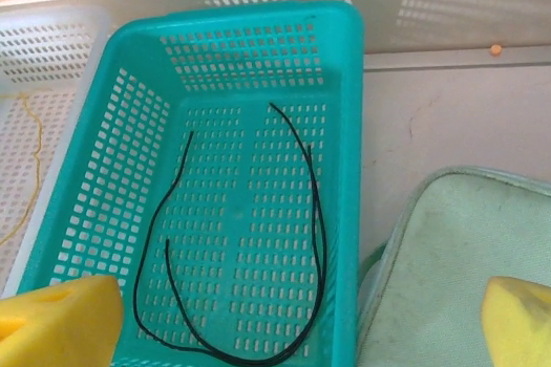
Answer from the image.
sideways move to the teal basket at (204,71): left 10.8 centimetres
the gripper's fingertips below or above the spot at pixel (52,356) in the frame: above
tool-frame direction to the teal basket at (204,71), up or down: down
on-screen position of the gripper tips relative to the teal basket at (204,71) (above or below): below
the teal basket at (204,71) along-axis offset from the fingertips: 38.2 centimetres
